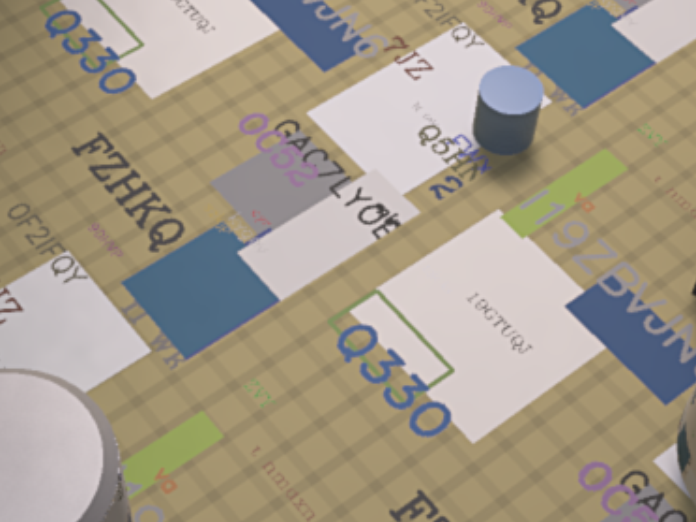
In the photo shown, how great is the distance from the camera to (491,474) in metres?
0.536

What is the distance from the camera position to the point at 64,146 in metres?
0.617

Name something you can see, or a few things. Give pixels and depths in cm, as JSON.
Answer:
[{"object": "cap", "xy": [507, 109], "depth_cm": 60.3}]

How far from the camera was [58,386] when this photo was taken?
1.349 feet

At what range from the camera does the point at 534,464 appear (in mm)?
539

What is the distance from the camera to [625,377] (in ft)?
1.845

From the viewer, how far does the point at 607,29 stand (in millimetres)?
669
